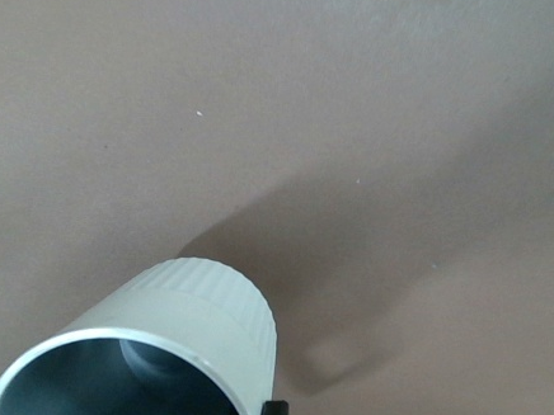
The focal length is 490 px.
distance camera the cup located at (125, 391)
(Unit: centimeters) 20.2
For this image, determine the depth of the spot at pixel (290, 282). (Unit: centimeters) 24.5
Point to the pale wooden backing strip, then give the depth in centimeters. not in this picture
